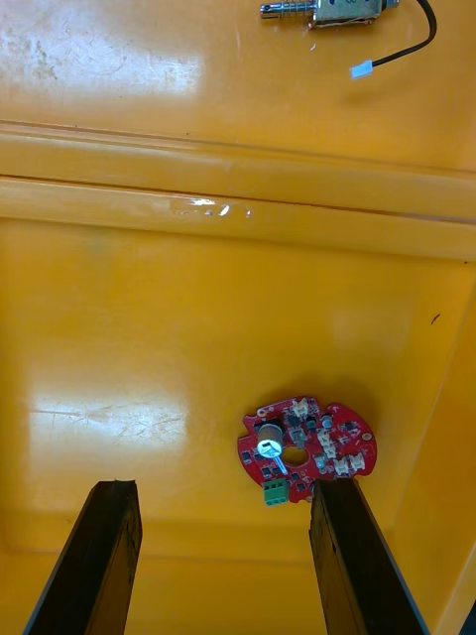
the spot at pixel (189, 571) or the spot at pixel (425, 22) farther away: The spot at pixel (189, 571)
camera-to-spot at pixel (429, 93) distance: 193 mm
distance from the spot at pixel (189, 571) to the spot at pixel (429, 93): 358 mm
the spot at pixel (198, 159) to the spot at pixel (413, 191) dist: 82 mm
